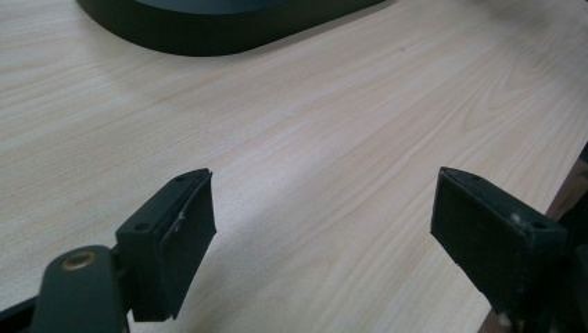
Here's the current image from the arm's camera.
Distance of the surface at column 49, row 81 relative to the surface at column 144, row 115? 0.051 meters
Has the surface at column 383, row 269 got more than 0.27 meters of space between it and the camera? Return a boolean. false
Range to the surface at column 144, row 115? 0.157 meters
Depth estimate for the surface at column 380, row 136, please. 0.190 meters
